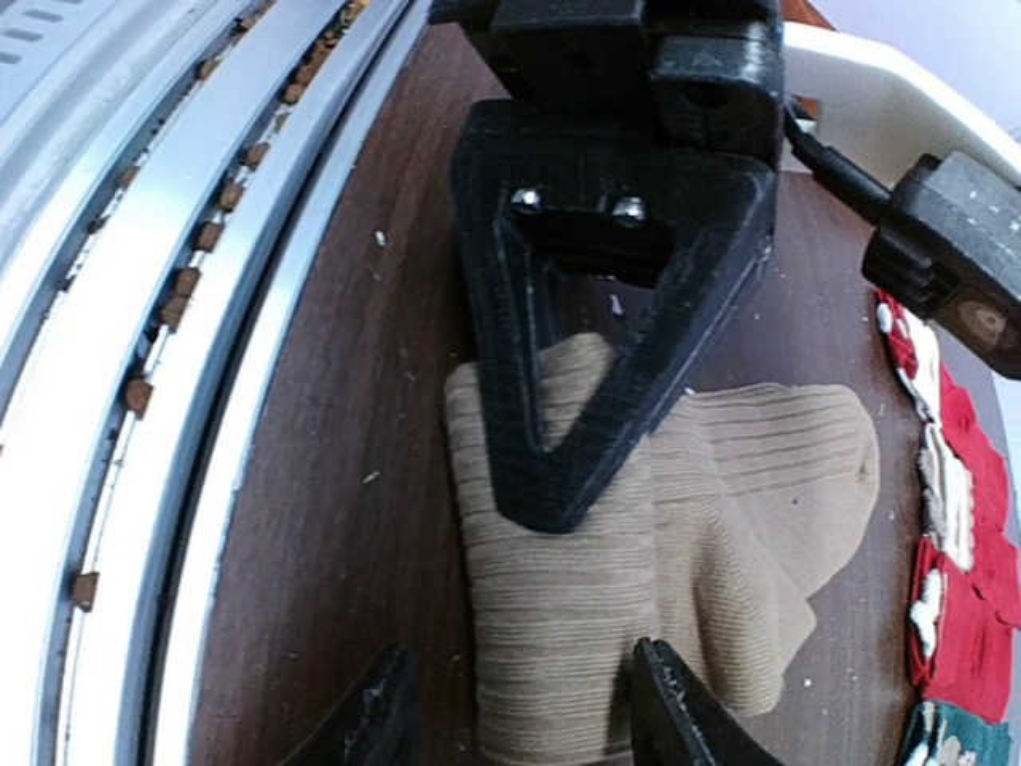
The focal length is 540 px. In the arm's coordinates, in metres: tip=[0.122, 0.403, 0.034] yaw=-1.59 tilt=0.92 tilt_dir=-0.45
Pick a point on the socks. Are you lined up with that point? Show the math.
Socks: at (638, 575)
Going straight down, the gripper lands at: (513, 667)
Gap right in the image ≈ 0.022 m
Gap up in the image ≈ 0.018 m
Image right, in the arm's axes = (cos(yaw), sin(yaw)) = (cos(-1.59), sin(-1.59)) = (-0.019, -1.000)
Image up, in the arm's axes = (-sin(yaw), cos(yaw)) = (1.000, -0.019)
Move = gap right × image right + gap up × image up = 0.022 × (-0.019, -1.000) + 0.018 × (1.000, -0.019) = (0.018, -0.022) m
Goal = tip + move = (0.122, 0.403) + (0.018, -0.022) = (0.140, 0.381) m
Distance to move = √(0.018² + (-0.022)²) = 0.028 m
Lined up (within 0.02 m)? 0.028 ≥ 0.02, so no
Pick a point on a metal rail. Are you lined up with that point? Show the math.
Metal rail: at (192, 319)
Going straight down, the gripper lands at: (513, 667)
Gap right in the image ≈ -0.071 m
Gap up in the image ≈ 0.071 m
Image right, in the arm's axes = (cos(yaw), sin(yaw)) = (cos(-1.59), sin(-1.59)) = (-0.019, -1.000)
Image up, in the arm's axes = (-sin(yaw), cos(yaw)) = (1.000, -0.019)
Move = gap right × image right + gap up × image up = -0.071 × (-0.019, -1.000) + 0.071 × (1.000, -0.019) = (0.072, 0.070) m
Goal = tip + move = (0.122, 0.403) + (0.072, 0.070) = (0.194, 0.473) m
Distance to move = √(0.072² + 0.070²) = 0.100 m
Lined up (within 0.02 m)? 0.100 ≥ 0.02, so no
